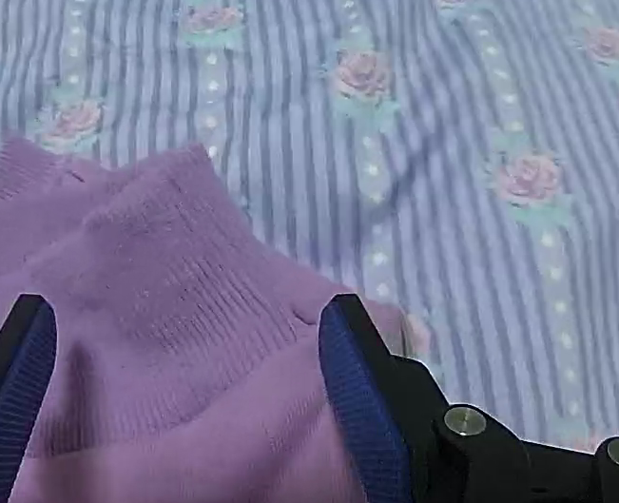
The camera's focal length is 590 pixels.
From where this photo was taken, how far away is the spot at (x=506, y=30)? 19.5 centimetres
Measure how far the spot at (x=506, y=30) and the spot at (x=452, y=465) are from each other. 16.7 centimetres
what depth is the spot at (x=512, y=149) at 17.6 centimetres
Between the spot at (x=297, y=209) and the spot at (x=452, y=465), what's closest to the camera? the spot at (x=452, y=465)
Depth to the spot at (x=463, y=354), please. 15.4 centimetres
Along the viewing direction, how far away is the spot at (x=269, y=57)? 19.1 centimetres
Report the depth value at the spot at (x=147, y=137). 17.6 centimetres
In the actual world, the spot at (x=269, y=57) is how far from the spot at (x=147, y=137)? 5.0 centimetres
